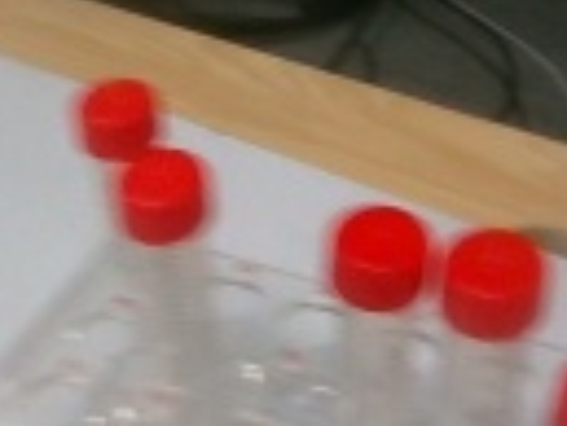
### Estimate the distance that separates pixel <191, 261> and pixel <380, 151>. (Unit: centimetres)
The distance is about 25.7 centimetres.

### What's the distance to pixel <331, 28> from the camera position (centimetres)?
It's about 177.6 centimetres away.

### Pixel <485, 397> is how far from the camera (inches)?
Close to 7.6 inches.

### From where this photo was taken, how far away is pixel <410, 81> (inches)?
63.7 inches from the camera.

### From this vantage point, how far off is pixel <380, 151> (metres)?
Close to 0.451 metres.

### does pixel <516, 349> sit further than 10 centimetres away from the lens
yes

